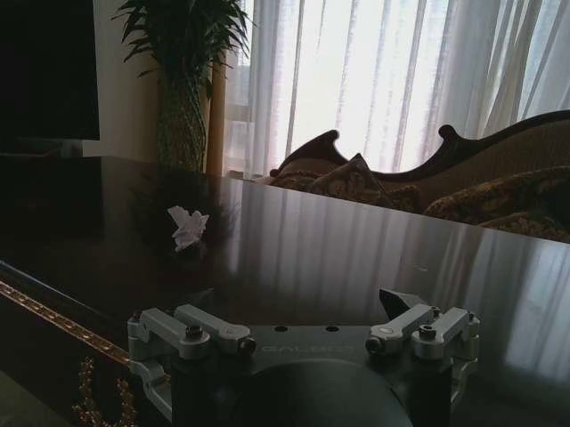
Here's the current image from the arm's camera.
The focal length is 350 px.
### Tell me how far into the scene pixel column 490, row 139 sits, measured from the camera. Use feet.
5.0 ft

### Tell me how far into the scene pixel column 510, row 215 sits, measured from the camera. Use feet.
4.1 ft

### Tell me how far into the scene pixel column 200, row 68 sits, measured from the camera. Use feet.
6.7 ft

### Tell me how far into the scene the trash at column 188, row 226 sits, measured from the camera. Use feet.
1.1 ft

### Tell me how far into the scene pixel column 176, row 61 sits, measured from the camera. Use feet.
6.5 ft

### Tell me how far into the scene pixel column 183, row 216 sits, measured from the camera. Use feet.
1.1 ft

